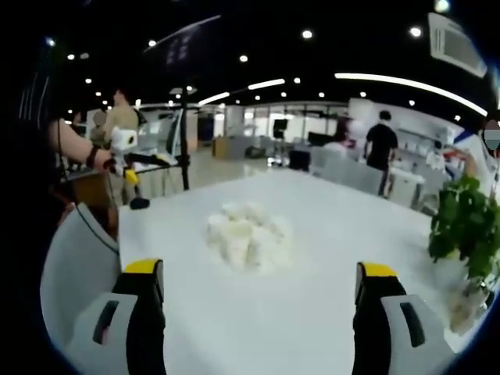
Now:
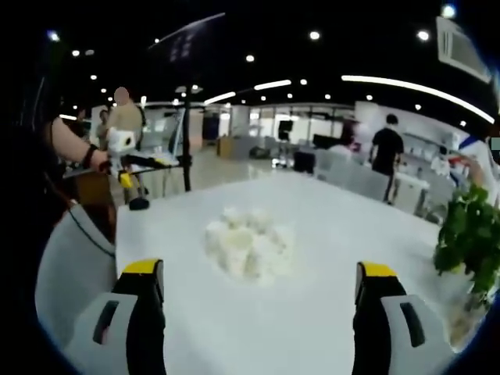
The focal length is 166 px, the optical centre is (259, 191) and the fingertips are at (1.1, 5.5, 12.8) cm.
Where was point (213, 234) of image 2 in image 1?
[215, 227]
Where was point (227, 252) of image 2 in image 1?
[228, 242]
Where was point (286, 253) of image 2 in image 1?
[285, 242]
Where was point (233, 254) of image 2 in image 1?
[235, 243]
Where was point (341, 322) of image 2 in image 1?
[340, 316]
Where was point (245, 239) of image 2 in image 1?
[245, 230]
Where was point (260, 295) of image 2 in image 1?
[260, 289]
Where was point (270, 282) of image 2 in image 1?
[270, 272]
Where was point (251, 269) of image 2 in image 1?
[251, 258]
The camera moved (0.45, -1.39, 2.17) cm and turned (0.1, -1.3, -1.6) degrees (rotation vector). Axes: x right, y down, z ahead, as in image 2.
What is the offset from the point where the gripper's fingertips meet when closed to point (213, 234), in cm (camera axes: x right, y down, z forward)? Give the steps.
In image 1: (215, 227)
Lens distortion: small
With the camera's turn undone = (215, 227) rotated by (-0.1, 1.3, 1.6) degrees = (218, 226)
Parallax in y = 226 − 234 = -8 px, too small to triangulate
Estimated depth ≈ 33.8 cm
Right of the camera ≈ -9.8 cm
Down from the camera ≈ 9.4 cm
Offset = (right, down, depth) − fingertips = (-9.8, 9.4, 33.8) − (1.1, 5.5, 12.8) = (-10.9, 3.9, 21.0) cm
Between the fingers? no
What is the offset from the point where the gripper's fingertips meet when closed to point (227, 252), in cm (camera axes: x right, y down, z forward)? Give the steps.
In image 1: (228, 242)
Lens distortion: too large to triangulate
Estimated depth ≈ 30.4 cm
Right of the camera ≈ -6.3 cm
Down from the camera ≈ 12.1 cm
Offset = (right, down, depth) − fingertips = (-6.3, 12.1, 30.4) − (1.1, 5.5, 12.8) = (-7.4, 6.6, 17.6) cm
Between the fingers? no
